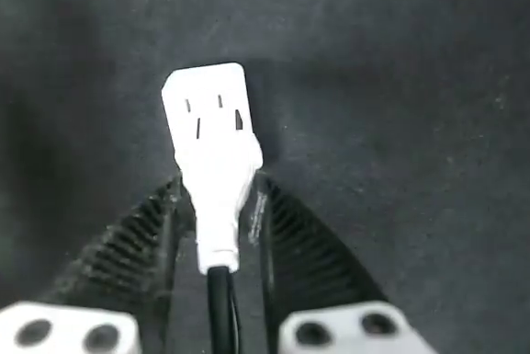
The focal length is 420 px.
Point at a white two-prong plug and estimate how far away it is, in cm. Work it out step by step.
Pixel: (218, 154)
Endpoints: (183, 175), (262, 158)
Apparent span = sqrt((262 - 183)**2 + (175 - 158)**2) = 81 px
True span ~ 2.6 cm
Depth = focal length * true span / apparent span = 420 * 2.6 / 81 = 13.5 cm
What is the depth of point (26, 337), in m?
0.073
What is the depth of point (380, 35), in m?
0.157
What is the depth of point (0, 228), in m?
0.209
